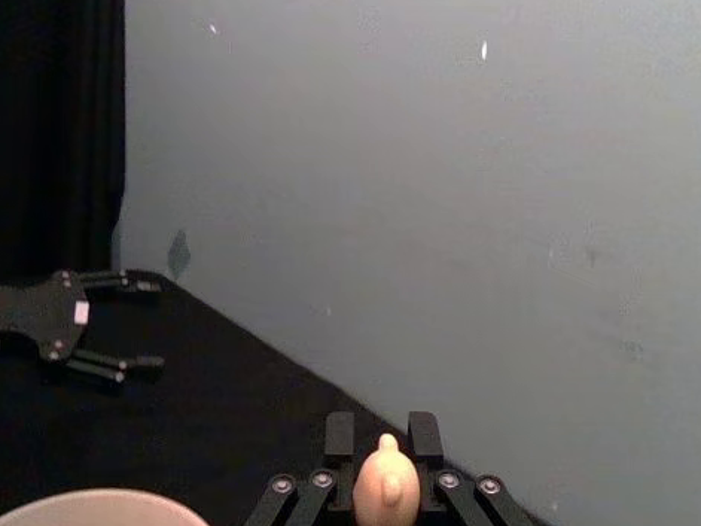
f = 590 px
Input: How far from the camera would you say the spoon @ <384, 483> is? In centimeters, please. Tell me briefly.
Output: The estimated depth of the spoon @ <384, 483> from the camera is 13.3 cm.
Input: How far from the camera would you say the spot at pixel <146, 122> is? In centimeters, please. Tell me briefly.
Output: The estimated depth of the spot at pixel <146, 122> from the camera is 91.5 cm.
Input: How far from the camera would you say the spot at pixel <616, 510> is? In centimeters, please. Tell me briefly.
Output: The estimated depth of the spot at pixel <616, 510> from the camera is 43.6 cm.
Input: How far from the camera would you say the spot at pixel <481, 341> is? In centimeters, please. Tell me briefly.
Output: The estimated depth of the spot at pixel <481, 341> from the camera is 50.8 cm.
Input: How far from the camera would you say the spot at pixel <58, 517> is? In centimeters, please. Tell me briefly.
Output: The estimated depth of the spot at pixel <58, 517> from the camera is 31.6 cm.
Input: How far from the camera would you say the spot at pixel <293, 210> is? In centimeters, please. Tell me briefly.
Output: The estimated depth of the spot at pixel <293, 210> from the camera is 67.3 cm.
